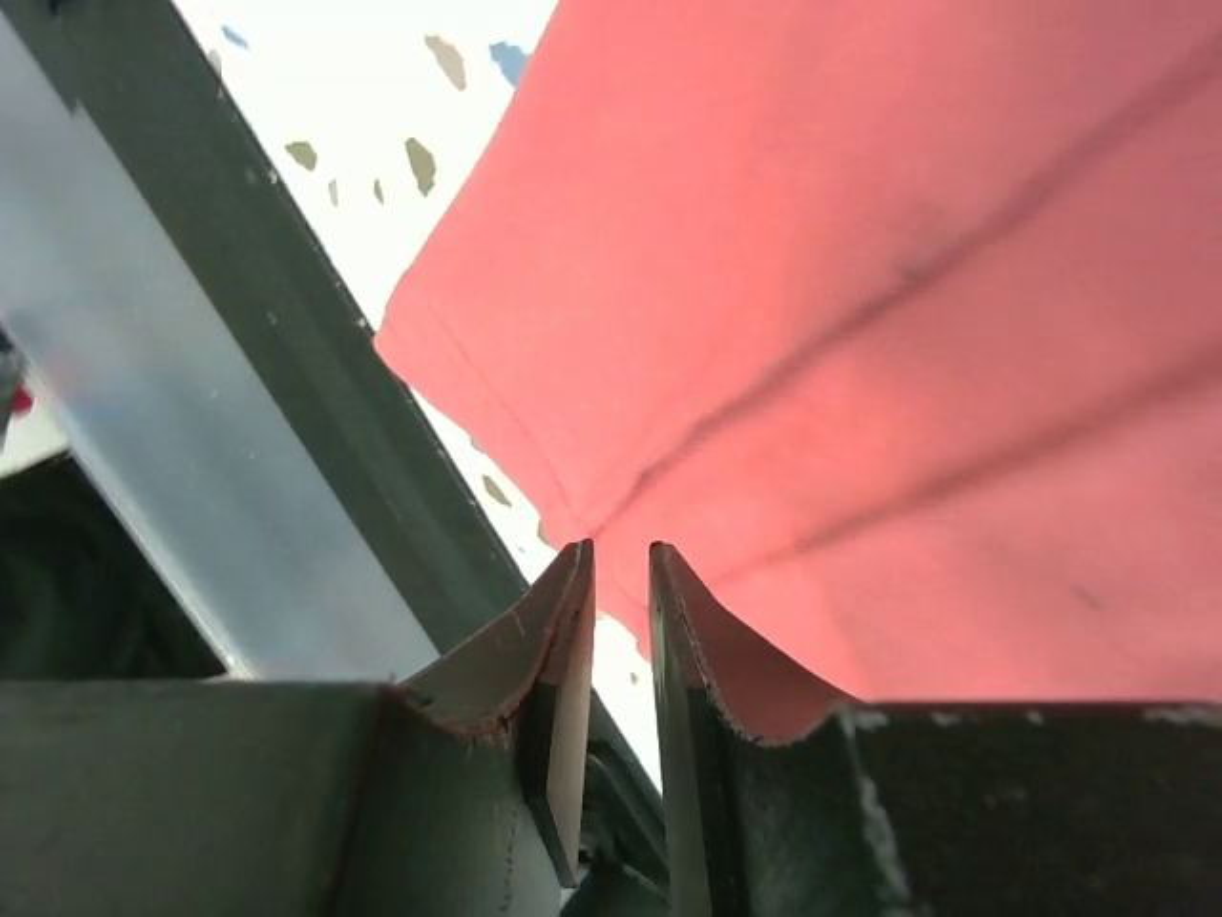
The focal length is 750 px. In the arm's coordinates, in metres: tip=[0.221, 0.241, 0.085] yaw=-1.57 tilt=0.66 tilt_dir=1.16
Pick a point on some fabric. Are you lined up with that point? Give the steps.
Fabric: pixel (829, 295)
Going straight down, the gripper lands at: (801, 386)
Error right in the image ≈ 0.004 m
Error up in the image ≈ 0.027 m
Image right, in the arm's axes = (cos(yaw), sin(yaw)) = (cos(-1.57), sin(-1.57)) = (0.001, -1.000)
Image up, in the arm's axes = (-sin(yaw), cos(yaw)) = (1.000, 0.001)
Move = error right × image right + error up × image up = 0.004 × (0.001, -1.000) + 0.027 × (1.000, 0.001) = (0.027, -0.004) m
New position = tip + move = (0.221, 0.241) + (0.027, -0.004) = (0.248, 0.237) m
Distance to move = √(0.027² + (-0.004)²) = 0.027 m
Lined up (within 0.02 m)? 0.027 ≥ 0.02, so no
